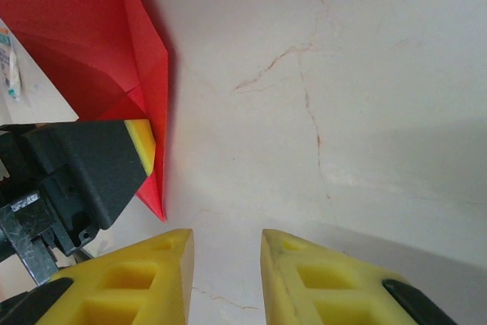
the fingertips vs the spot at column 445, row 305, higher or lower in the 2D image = higher
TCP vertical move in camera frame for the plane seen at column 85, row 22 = up
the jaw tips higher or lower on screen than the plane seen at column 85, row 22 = lower
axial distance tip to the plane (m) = 0.13
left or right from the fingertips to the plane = left
